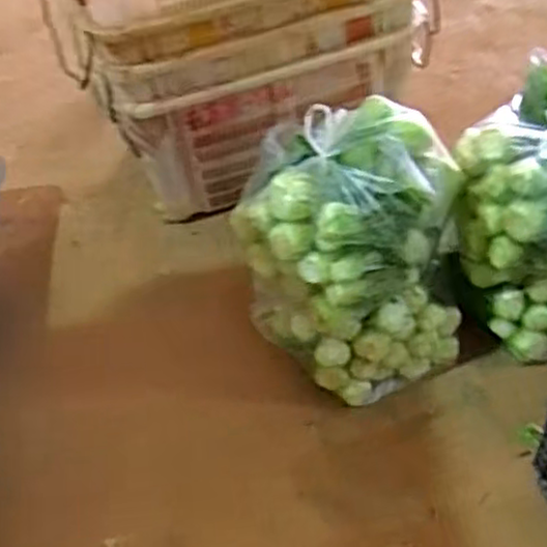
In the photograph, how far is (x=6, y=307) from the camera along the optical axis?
66.82 inches

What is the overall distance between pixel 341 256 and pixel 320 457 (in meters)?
0.403

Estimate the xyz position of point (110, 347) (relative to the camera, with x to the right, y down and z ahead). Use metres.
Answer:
(-0.339, 0.156, 1.598)

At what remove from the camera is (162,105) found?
1.475 metres

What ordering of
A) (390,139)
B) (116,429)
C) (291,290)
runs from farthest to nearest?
(116,429) → (291,290) → (390,139)

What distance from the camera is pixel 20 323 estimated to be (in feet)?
5.506

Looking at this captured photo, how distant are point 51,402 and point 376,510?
703 millimetres

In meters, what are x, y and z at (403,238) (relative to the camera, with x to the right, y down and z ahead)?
(0.207, -0.055, 1.197)

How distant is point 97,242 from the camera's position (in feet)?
5.689

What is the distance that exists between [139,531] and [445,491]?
547mm

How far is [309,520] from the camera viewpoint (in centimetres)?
127.8

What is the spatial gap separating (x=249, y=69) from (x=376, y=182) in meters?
0.479

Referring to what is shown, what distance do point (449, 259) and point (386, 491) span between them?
432 millimetres

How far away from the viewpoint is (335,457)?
1349mm

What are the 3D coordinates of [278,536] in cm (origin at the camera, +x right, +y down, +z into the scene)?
(0.8, 45.0, 126.8)

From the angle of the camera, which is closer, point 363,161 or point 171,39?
point 363,161

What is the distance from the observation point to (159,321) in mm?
1609

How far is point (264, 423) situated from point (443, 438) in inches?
13.17

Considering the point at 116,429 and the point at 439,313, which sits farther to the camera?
the point at 116,429

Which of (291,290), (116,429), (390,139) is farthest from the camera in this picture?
(116,429)

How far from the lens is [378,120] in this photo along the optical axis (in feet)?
4.012

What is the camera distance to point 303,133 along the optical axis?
4.075ft

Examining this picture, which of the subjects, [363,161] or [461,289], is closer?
[363,161]
